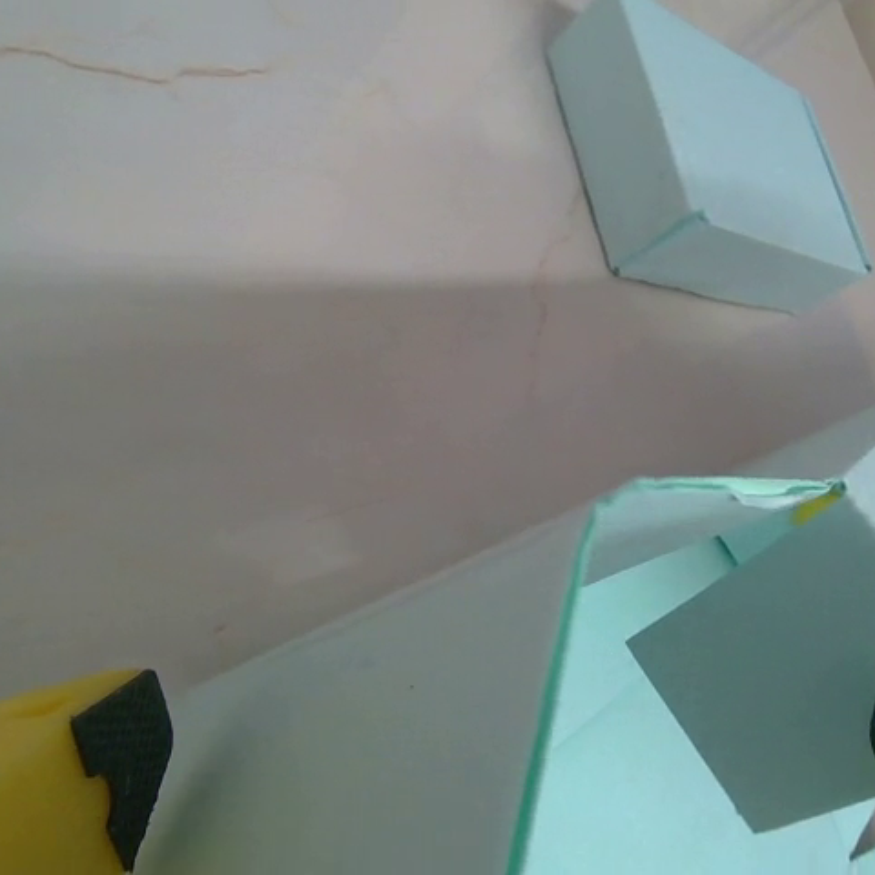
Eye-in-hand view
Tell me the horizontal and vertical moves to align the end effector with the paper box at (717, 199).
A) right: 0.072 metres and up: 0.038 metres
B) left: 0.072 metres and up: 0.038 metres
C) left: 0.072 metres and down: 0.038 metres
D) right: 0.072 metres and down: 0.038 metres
A)
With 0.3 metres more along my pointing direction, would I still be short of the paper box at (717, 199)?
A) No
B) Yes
A)
